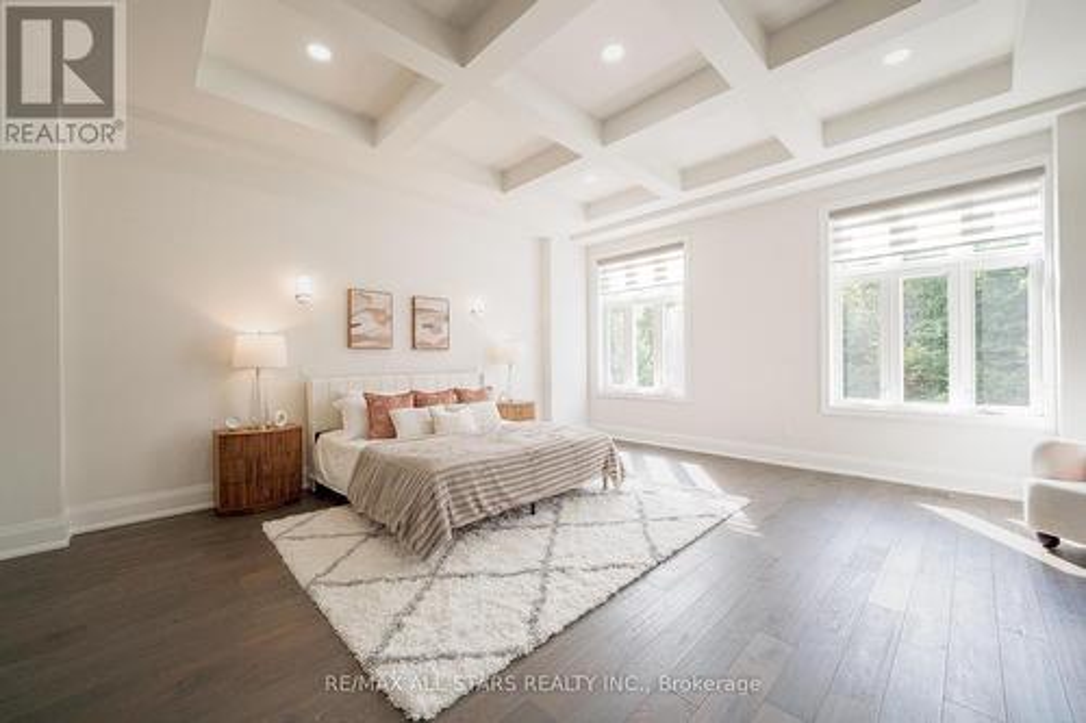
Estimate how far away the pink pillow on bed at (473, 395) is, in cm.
480.5
